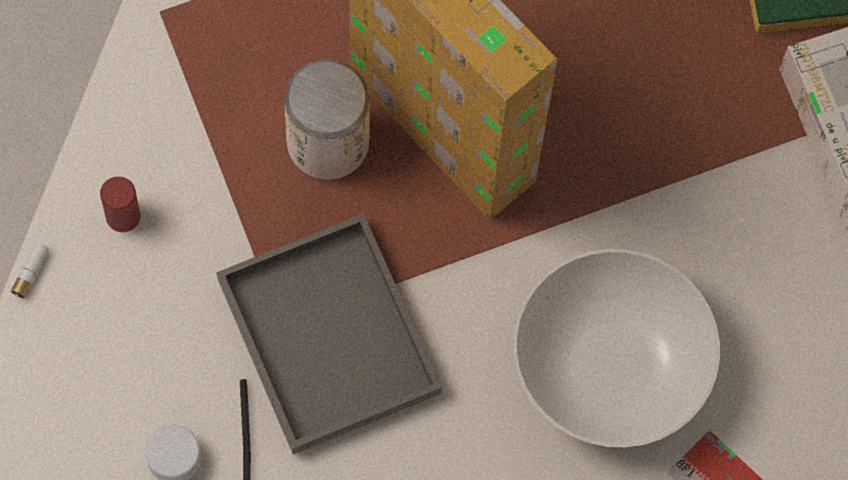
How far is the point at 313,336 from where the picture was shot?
2.472 meters

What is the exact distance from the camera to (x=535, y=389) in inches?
95.80

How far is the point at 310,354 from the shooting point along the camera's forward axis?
246.6cm

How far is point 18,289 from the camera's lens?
2471 millimetres

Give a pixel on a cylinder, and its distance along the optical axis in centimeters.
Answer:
[120,204], 244.8 centimeters

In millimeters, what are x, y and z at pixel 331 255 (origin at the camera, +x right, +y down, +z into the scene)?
(-82, 14, 2497)

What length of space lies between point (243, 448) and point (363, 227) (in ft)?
0.733

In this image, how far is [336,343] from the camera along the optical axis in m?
2.470

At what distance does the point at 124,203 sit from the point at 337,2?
0.292m

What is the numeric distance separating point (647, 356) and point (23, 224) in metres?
1.019

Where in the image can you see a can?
[327, 119]

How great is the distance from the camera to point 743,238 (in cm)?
251.8

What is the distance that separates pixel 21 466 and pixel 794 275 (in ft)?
2.304

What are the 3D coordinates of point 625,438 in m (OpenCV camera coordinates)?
(0.174, 0.171, 2.422)

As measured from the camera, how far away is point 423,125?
2480mm

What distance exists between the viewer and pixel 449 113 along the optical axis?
2.392 metres
